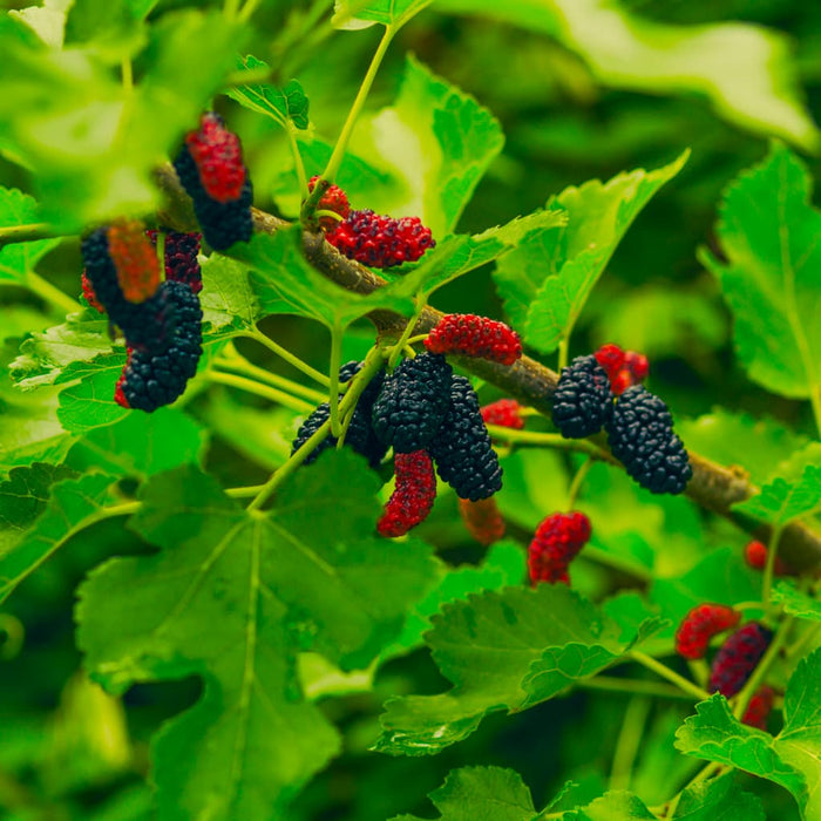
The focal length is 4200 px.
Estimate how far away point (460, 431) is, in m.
0.858
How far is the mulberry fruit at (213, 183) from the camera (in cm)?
82.1
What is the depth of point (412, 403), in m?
0.846
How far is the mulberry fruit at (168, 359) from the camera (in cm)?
83.9
